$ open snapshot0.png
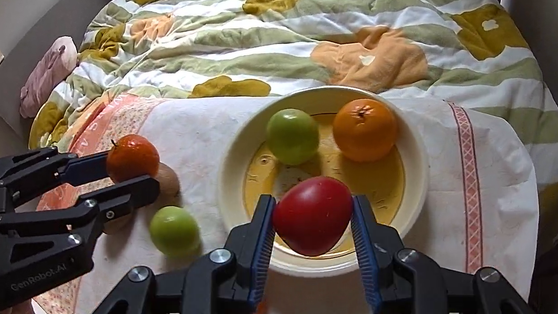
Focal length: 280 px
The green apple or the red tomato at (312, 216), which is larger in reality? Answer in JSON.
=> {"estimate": "green apple"}
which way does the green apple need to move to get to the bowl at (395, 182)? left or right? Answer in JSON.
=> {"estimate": "right"}
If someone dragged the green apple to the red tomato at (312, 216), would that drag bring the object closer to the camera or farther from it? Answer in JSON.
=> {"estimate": "closer"}
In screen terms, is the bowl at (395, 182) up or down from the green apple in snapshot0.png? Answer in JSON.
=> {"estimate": "down"}
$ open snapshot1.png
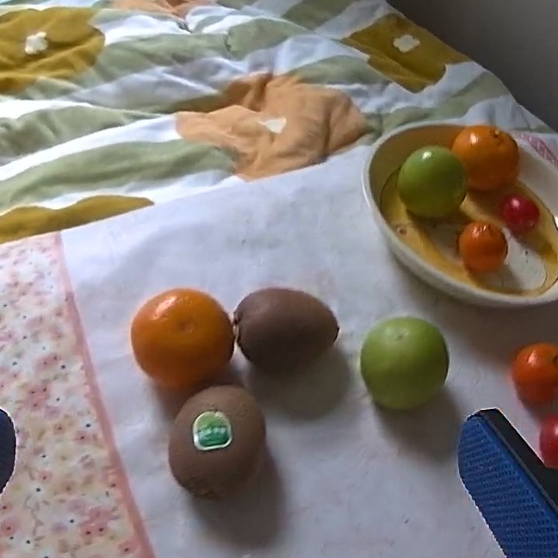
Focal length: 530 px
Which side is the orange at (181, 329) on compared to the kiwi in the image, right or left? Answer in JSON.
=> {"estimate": "left"}
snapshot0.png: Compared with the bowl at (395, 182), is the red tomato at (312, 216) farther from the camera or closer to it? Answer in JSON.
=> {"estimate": "closer"}
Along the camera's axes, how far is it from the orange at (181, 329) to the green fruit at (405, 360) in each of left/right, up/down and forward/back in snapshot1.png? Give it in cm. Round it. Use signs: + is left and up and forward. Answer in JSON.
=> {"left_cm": -12, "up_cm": -2, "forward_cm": -1}
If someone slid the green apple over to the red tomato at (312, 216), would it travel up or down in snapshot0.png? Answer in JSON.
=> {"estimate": "down"}
